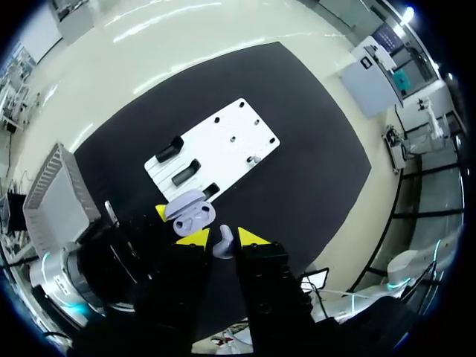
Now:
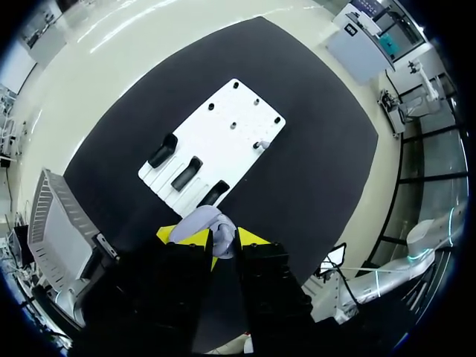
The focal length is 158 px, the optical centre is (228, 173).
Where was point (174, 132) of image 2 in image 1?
[182, 136]
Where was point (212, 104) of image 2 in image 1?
[218, 118]
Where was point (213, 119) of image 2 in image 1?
[216, 130]
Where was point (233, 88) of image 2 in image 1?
[239, 107]
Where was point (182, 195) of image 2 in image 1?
[179, 191]
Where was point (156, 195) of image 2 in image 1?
[156, 186]
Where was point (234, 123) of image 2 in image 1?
[234, 137]
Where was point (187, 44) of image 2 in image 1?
[206, 59]
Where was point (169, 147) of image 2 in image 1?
[176, 147]
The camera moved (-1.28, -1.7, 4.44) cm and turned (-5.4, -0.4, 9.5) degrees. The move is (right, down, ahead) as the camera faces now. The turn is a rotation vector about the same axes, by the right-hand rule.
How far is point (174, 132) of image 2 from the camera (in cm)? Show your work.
Match in image 1: (182, 136)
Lens distortion: small
Corrected for the turn = (182, 136) rotated by (5.4, 0.4, -9.5) degrees = (175, 128)
Disparity in y = 128 − 132 = -4 px, too small to triangulate
Depth by eye ≈ 28.8 cm
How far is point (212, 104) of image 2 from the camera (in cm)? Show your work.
Match in image 1: (218, 118)
Lens distortion: too large to triangulate
Depth by eye ≈ 29.4 cm
